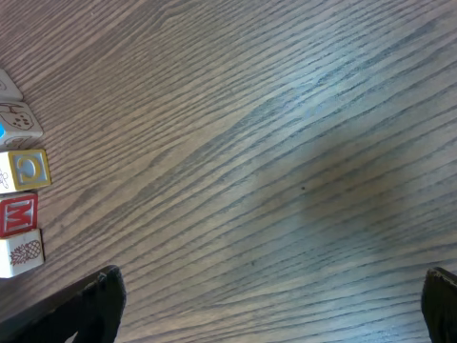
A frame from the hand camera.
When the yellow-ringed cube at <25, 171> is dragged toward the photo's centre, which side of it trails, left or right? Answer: Left.
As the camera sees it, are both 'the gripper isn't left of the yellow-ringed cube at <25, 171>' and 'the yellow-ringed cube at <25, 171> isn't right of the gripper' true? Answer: Yes.
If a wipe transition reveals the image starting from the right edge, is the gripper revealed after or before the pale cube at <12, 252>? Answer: Before.
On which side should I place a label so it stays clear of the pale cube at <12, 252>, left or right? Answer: Right.
